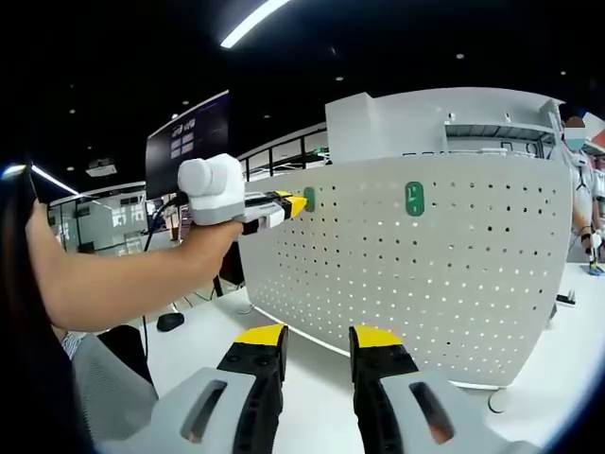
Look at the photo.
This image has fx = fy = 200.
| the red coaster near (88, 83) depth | no red coaster in view |
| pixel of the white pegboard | (425, 274) |
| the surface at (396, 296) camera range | 27.4 cm |
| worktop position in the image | (203, 342) |
